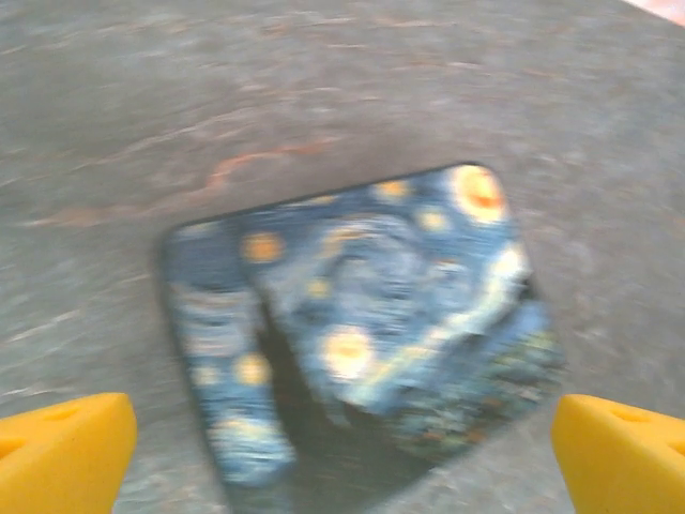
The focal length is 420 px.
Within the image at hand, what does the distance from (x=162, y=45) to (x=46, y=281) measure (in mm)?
151

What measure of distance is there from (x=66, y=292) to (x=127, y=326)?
32 mm

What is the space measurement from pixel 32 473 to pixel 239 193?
0.197 metres

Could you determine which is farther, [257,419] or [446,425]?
[446,425]

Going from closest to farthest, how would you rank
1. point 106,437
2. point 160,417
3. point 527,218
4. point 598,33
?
point 106,437, point 160,417, point 527,218, point 598,33

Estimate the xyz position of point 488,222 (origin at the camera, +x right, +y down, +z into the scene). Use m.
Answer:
(0.078, -0.018, 0.217)

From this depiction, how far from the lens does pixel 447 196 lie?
210mm

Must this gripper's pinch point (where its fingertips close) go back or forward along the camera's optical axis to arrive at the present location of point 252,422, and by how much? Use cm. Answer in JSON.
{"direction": "forward", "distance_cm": 5.9}

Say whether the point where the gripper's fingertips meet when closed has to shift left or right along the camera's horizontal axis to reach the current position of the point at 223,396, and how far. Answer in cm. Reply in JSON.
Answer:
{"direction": "left", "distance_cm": 4.2}

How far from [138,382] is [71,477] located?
0.144 meters

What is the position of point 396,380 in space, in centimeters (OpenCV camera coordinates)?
(2.5, 5.2, 17.8)

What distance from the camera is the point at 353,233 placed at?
0.609ft

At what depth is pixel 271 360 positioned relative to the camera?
0.524 feet

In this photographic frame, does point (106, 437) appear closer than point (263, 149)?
Yes

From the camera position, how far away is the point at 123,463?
91 millimetres

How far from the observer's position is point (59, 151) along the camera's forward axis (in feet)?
0.707

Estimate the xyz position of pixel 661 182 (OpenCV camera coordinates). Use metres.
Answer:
(0.328, -0.076, 0.421)

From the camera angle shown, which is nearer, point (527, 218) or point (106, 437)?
point (106, 437)

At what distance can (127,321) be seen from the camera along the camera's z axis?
0.691 ft

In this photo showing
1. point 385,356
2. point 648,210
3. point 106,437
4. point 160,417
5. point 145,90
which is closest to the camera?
point 106,437

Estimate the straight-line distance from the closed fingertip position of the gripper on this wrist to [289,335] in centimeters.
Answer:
7.4

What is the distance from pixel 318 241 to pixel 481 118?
23.1cm

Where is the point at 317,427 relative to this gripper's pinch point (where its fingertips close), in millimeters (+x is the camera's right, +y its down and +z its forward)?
(-9, 30, 67)

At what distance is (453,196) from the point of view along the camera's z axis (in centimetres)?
21.2

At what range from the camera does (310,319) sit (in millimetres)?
169

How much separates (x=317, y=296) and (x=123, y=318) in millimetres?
107

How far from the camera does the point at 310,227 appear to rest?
178 mm
